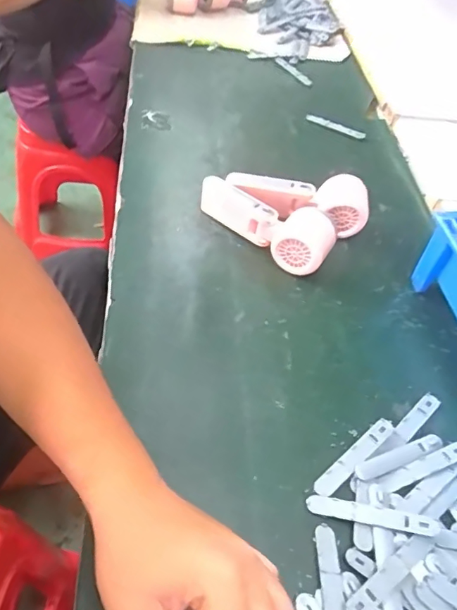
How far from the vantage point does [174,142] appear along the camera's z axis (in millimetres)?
712

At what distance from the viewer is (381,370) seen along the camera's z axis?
48.7cm

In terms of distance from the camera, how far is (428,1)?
1.275 m

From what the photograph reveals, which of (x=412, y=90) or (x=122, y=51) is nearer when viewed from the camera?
(x=122, y=51)

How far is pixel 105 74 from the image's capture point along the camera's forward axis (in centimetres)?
111.6

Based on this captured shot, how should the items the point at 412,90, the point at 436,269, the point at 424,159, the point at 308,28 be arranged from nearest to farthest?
1. the point at 436,269
2. the point at 424,159
3. the point at 308,28
4. the point at 412,90

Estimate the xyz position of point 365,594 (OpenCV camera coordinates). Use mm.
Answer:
(93, 205, 326)

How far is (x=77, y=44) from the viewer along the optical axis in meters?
0.978

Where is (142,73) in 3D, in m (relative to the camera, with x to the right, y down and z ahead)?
(-0.152, -0.376, 0.830)

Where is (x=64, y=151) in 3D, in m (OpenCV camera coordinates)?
(-0.433, -0.383, 1.236)

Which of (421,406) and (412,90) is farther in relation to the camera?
(412,90)

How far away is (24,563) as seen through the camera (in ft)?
1.888

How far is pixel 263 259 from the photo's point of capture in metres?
0.578

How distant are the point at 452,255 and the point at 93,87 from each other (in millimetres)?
876

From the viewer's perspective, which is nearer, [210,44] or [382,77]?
[210,44]

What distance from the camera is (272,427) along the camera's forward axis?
0.418 metres

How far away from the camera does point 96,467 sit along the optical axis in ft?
0.902

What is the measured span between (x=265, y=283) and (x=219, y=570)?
34.7cm

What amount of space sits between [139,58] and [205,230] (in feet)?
1.558

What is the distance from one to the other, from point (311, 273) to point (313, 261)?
0.067ft

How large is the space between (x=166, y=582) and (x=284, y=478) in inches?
6.63

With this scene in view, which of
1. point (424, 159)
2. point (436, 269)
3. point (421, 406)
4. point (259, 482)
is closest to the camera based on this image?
point (259, 482)

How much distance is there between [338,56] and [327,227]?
616mm
